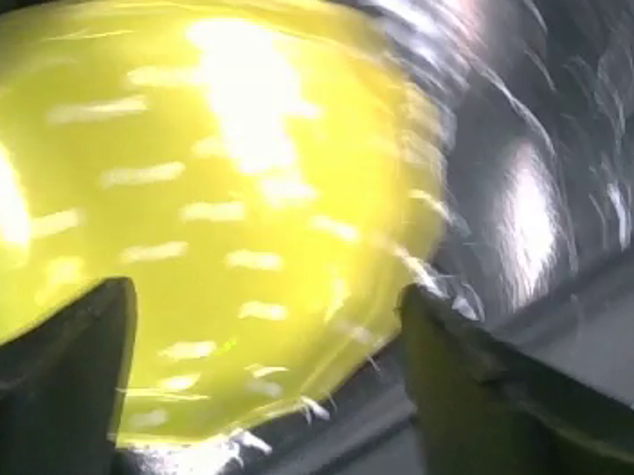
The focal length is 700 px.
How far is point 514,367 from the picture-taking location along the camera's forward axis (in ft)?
0.32

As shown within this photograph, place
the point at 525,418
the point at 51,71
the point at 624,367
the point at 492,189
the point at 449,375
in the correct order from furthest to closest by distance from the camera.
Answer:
the point at 624,367 → the point at 492,189 → the point at 51,71 → the point at 449,375 → the point at 525,418

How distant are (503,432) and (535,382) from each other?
11 mm

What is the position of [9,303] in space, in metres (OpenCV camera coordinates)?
(-0.118, 0.025, 0.265)

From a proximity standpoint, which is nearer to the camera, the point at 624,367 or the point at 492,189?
the point at 492,189

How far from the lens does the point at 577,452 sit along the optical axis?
0.06 metres

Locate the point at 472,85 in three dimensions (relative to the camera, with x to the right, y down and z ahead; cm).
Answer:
(6.8, -6.8, 31.2)

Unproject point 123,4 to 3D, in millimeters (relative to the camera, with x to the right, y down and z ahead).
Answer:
(-66, -80, 232)

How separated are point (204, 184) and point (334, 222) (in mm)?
62

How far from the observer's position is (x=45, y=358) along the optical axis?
0.09 m

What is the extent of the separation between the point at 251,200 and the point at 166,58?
0.07 meters

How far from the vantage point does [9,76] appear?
22.7cm

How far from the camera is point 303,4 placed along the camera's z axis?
26.1 cm

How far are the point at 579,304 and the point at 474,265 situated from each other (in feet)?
0.28

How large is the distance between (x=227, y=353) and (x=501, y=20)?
0.19 m

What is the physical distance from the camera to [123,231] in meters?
0.27

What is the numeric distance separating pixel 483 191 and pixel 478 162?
0.054ft

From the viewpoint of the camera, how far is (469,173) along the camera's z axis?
334mm

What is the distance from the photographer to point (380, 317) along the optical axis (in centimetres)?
34.4

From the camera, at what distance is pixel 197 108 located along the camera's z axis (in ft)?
0.84

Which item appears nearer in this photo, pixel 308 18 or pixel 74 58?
pixel 74 58

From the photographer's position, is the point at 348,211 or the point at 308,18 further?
the point at 348,211

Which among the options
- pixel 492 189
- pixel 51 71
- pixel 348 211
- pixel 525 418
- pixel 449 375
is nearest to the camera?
pixel 525 418
